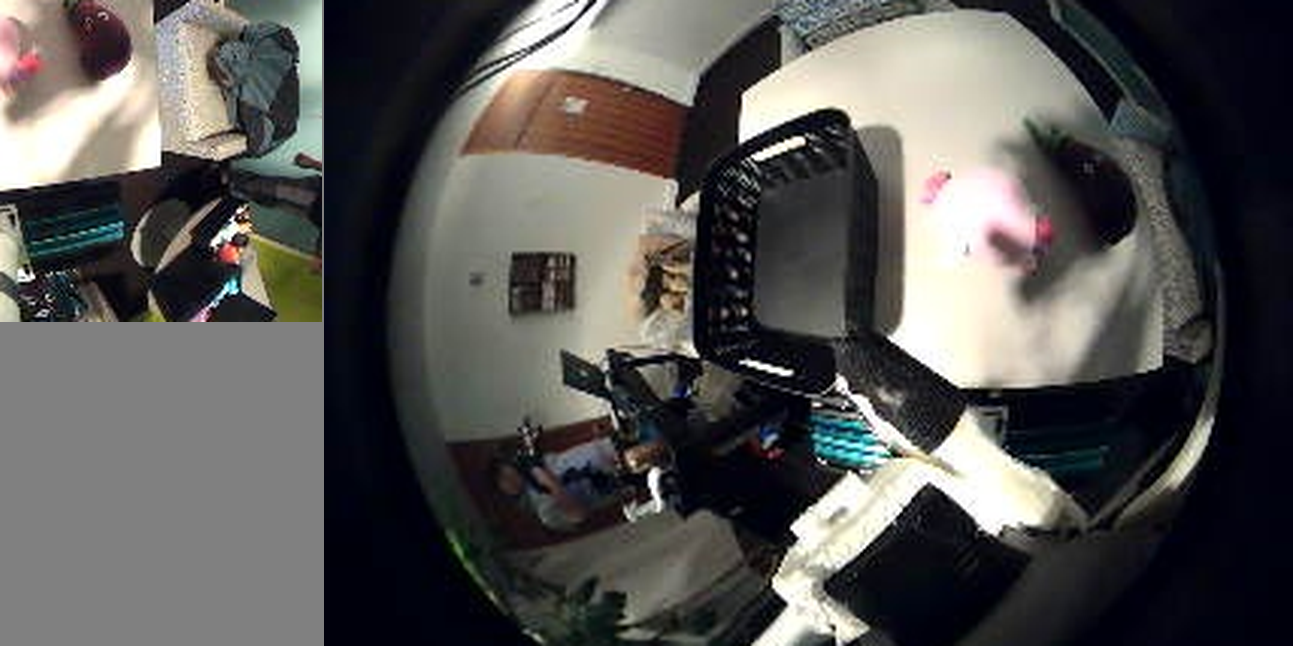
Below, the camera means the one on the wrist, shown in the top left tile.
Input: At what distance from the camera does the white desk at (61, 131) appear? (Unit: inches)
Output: Close to 11.7 inches.
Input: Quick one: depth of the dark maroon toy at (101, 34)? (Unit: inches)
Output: Depth: 9.5 inches.
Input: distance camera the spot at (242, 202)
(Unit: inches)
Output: Somewhere near 42.6 inches.
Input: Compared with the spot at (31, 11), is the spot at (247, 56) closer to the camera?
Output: no
